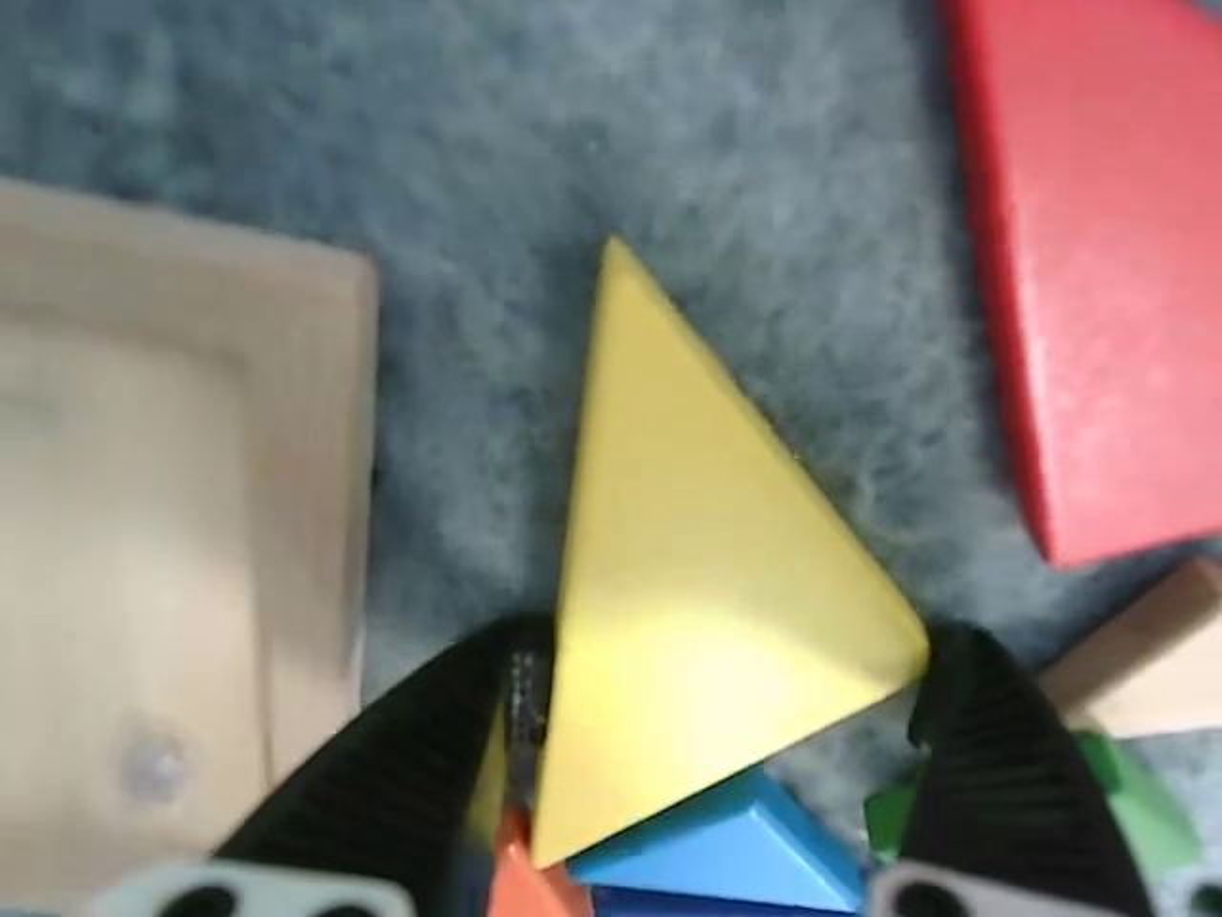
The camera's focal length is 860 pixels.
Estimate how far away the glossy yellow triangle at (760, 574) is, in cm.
10.1
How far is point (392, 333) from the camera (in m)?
0.091
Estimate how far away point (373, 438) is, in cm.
9.8
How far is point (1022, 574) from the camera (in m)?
0.109
